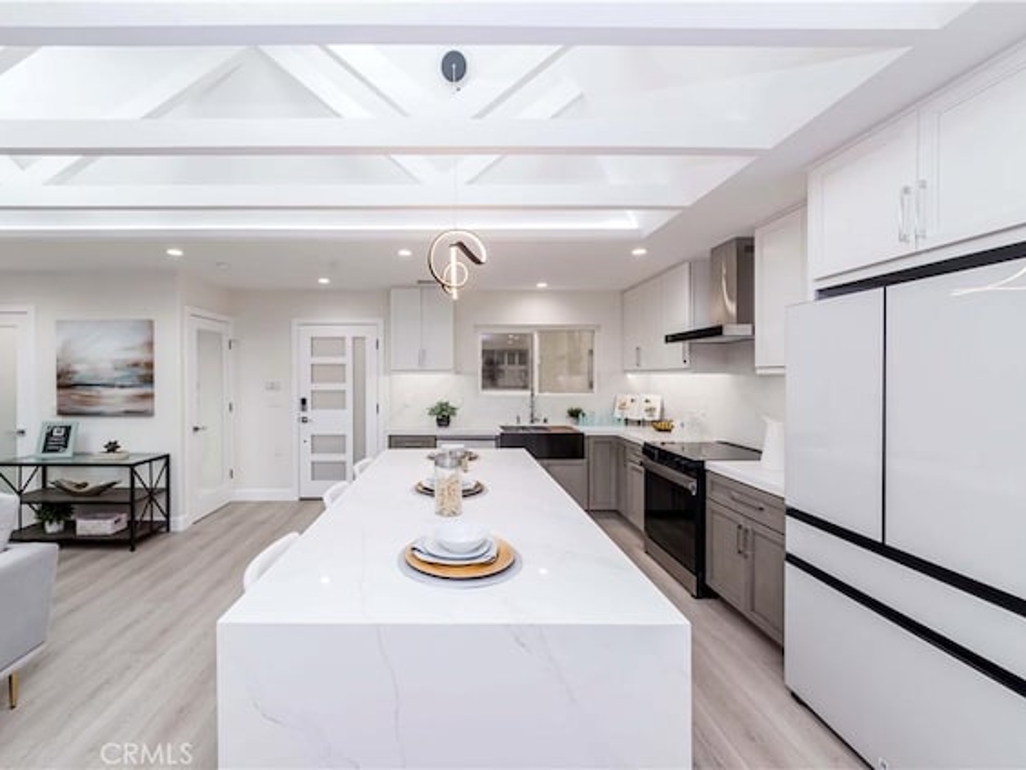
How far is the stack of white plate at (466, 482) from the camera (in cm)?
230.2
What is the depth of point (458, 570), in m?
1.309
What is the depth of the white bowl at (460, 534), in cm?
138.6
